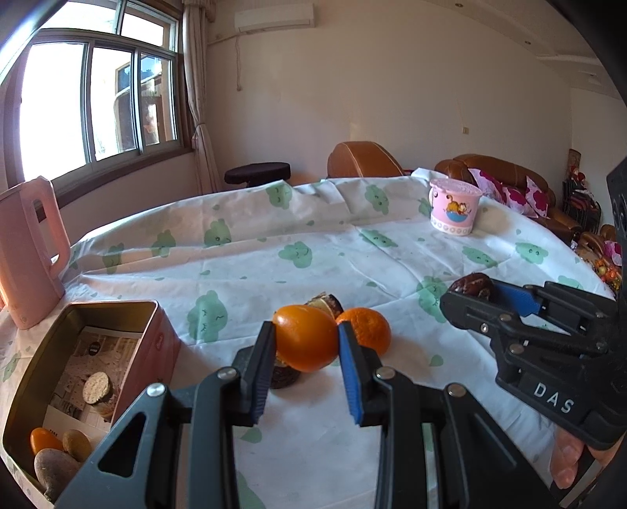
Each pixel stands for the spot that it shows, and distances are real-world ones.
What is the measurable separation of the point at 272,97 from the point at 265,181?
95.8 centimetres

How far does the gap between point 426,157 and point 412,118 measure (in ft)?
1.53

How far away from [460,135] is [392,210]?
8.711 feet

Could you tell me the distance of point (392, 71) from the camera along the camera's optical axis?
1707 mm

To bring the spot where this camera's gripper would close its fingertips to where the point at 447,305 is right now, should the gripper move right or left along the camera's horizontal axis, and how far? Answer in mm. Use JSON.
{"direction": "right", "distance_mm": 85}

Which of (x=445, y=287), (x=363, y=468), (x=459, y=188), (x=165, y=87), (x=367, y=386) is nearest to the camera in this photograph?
(x=367, y=386)

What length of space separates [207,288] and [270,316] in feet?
0.29

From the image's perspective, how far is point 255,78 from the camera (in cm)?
180.0

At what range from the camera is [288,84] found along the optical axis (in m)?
1.85

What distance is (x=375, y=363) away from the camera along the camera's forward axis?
8.6 centimetres

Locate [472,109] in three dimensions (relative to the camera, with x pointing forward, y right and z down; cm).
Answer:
(180.9, 191.7, -183.1)

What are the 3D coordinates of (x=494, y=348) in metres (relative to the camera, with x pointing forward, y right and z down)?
(0.084, 0.090, 0.039)

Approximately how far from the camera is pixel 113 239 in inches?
12.20

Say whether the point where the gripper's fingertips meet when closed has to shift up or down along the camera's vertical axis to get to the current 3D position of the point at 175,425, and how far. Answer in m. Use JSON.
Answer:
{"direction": "down", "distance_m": 0.019}

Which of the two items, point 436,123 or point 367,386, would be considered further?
point 436,123

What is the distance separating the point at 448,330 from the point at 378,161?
1277 millimetres

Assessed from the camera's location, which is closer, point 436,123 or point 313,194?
point 313,194

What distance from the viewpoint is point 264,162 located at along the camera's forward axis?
2.18 meters

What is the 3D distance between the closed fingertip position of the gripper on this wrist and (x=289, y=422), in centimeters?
6.9

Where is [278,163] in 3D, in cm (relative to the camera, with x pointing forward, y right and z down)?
(209.9, -26.2, -98.9)

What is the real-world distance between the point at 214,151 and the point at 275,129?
682 mm

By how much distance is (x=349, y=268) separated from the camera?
11.27 inches

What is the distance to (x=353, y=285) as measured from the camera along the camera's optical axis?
25.9 cm

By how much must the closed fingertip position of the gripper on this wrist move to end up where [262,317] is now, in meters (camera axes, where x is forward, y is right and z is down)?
(0.093, -0.042, 0.012)

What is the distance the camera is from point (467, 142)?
2.04 metres

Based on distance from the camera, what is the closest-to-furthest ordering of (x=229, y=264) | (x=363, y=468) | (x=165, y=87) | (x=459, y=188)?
(x=363, y=468)
(x=229, y=264)
(x=459, y=188)
(x=165, y=87)

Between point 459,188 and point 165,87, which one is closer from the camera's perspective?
point 459,188
